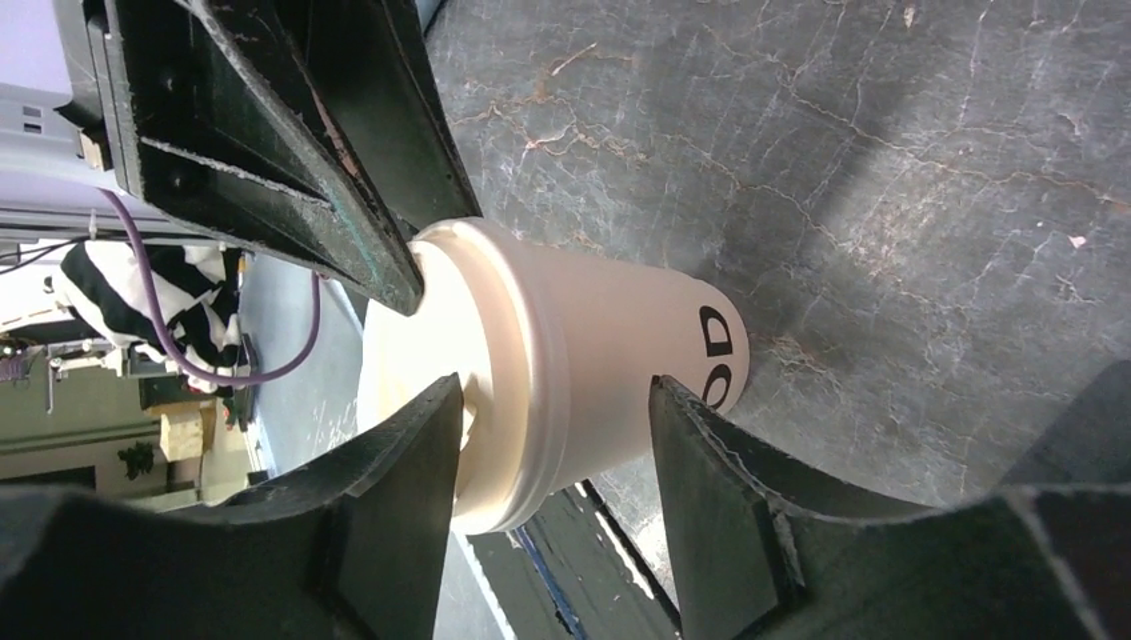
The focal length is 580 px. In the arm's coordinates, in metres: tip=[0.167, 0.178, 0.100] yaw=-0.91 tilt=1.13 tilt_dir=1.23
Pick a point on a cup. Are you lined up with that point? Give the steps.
Cup: at (555, 326)
Where the gripper would land if it went straight down: (556, 386)
Gap right in the picture ≈ 0.007 m
Gap up in the picture ≈ 0.016 m
Picture right, in the arm's axes = (cos(yaw), sin(yaw)) = (cos(-0.91), sin(-0.91)) = (0.614, -0.790)
Picture up, in the arm's axes = (-sin(yaw), cos(yaw)) = (0.790, 0.614)
Move = gap right · picture right + gap up · picture up = 0.007 · (0.614, -0.790) + 0.016 · (0.790, 0.614) = (0.017, 0.004) m
Goal = tip + move = (0.167, 0.178) + (0.017, 0.004) = (0.184, 0.182) m
Distance to move = √(0.017² + 0.004²) = 0.017 m
Lined up (within 0.02 m)? 0.017 < 0.02, so yes
